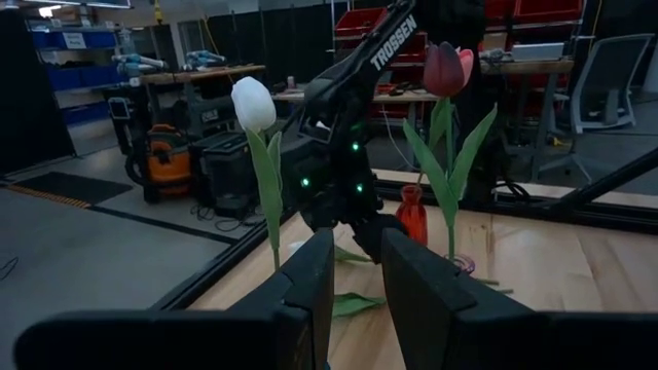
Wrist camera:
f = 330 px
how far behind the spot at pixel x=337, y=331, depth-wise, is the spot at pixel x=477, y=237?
17 cm
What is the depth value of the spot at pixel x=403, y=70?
338 cm
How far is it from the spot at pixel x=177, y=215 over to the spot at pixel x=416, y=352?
284 cm
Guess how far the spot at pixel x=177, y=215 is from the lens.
262 cm
